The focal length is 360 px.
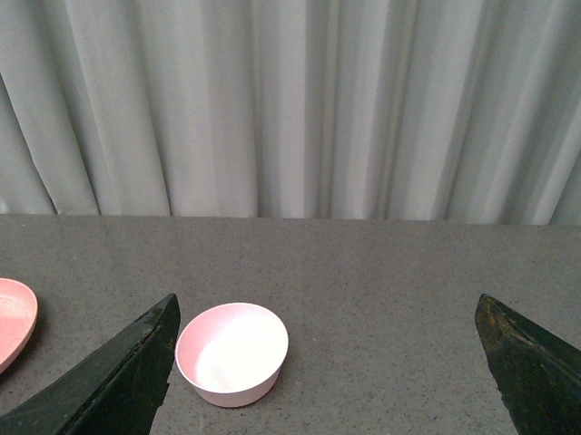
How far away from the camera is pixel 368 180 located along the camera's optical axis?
0.698 metres

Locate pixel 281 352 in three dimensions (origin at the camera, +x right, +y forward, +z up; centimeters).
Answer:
(-1.0, 39.7, -14.4)

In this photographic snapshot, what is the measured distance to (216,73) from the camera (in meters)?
0.580

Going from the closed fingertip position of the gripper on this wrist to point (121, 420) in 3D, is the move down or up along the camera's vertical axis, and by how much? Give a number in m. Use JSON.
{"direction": "down", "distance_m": 0.018}

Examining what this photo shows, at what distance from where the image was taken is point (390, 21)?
0.554 meters

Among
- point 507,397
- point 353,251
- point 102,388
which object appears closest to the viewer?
point 102,388

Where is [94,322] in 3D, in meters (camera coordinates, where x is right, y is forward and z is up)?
(-0.264, 0.483, -0.135)

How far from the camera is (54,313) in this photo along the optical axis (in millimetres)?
496

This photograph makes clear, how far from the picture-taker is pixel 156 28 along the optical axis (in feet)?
1.840

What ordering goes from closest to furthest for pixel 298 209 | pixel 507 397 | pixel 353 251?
1. pixel 507 397
2. pixel 353 251
3. pixel 298 209

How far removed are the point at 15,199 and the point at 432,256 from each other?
2.634 ft

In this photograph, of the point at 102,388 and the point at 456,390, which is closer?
the point at 102,388

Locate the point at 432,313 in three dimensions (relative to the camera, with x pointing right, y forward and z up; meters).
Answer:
(0.196, 0.499, -0.127)

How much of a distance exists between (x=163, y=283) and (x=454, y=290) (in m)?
0.441

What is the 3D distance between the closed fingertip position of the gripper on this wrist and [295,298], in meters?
0.433

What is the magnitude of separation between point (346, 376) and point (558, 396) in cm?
36.8

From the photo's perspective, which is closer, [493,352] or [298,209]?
[493,352]

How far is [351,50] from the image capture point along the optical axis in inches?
23.41

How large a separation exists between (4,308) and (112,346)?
546 millimetres

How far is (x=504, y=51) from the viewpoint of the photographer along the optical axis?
23.41 inches

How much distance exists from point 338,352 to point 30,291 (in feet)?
1.366

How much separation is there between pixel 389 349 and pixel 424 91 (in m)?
0.438

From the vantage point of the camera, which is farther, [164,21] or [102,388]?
[164,21]

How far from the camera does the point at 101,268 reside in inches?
22.91

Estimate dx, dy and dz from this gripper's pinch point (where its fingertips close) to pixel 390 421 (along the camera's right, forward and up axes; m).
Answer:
(0.094, 0.266, -0.182)

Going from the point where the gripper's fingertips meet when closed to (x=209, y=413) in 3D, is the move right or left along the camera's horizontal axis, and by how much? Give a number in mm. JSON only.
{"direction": "left", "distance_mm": 93}

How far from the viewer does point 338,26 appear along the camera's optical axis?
58.2 cm
